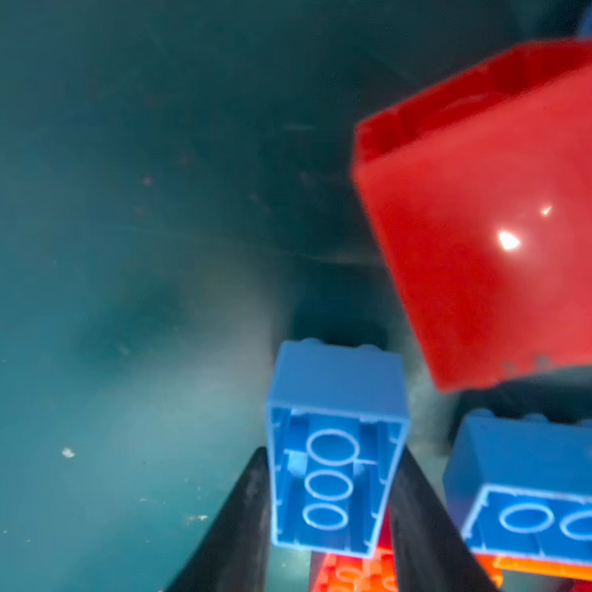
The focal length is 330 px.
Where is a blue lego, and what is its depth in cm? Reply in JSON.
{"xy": [336, 405], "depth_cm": 6.9}
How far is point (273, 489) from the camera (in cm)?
8.0
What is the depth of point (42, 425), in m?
0.128
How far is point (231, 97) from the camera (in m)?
0.067
